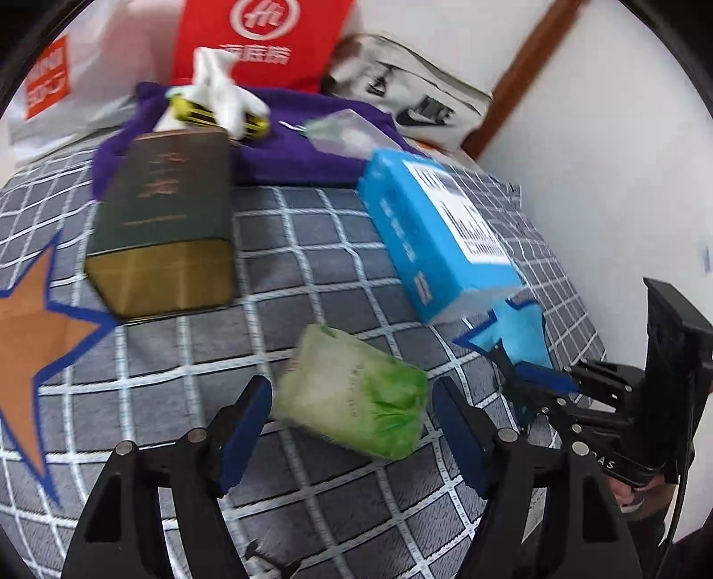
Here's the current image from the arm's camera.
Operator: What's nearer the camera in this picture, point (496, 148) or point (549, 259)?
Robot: point (549, 259)
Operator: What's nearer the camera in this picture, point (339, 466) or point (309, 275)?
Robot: point (339, 466)
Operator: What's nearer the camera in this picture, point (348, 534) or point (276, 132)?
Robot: point (348, 534)
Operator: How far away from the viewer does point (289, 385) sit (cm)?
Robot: 12.1
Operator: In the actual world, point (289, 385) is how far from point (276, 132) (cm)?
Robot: 29.9
